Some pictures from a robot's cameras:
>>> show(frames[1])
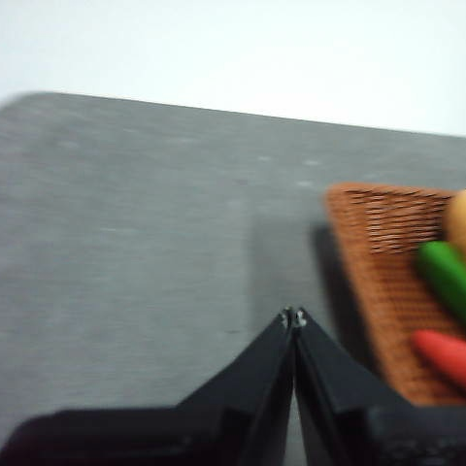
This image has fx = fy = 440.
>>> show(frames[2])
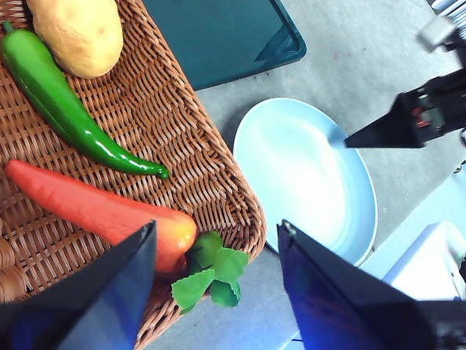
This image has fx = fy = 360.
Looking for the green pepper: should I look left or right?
left

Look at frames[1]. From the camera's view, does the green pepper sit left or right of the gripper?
right

